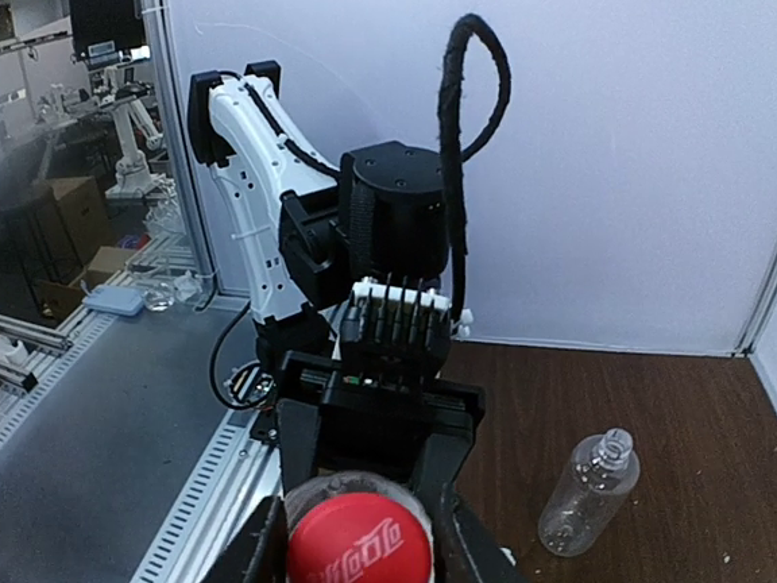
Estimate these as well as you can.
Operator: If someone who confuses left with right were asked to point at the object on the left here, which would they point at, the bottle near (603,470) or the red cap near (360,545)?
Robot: the bottle
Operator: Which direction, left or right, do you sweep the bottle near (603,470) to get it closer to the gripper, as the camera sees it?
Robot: left
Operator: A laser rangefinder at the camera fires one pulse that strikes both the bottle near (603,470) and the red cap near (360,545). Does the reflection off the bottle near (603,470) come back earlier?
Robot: no
